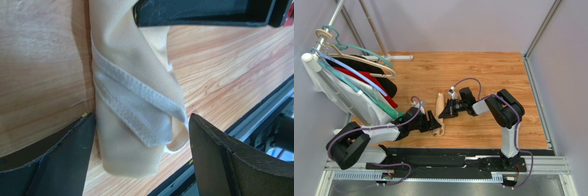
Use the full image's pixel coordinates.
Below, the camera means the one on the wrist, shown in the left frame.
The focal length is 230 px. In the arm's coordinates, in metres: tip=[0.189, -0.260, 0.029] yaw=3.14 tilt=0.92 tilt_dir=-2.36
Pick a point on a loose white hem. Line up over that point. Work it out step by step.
Loose white hem: at (135, 99)
Spot straight below the gripper: (140, 120)
Error right in the picture ≈ -0.003 m
Error up in the picture ≈ 0.014 m
Picture right, in the arm's axes = (cos(yaw), sin(yaw)) = (cos(3.14), sin(3.14)) = (-1.000, 0.002)
Picture up, in the arm's axes = (-sin(yaw), cos(yaw)) = (-0.002, -1.000)
Move = error right × picture right + error up × picture up = -0.003 × (-1.000, 0.002) + 0.014 × (-0.002, -1.000) = (0.003, -0.014) m
Target = tip + move = (0.189, -0.260) + (0.003, -0.014) = (0.192, -0.274) m
Distance to move = √(0.003² + (-0.014)²) = 0.014 m
Lined up already (within 0.02 m)? 0.014 < 0.02, so yes
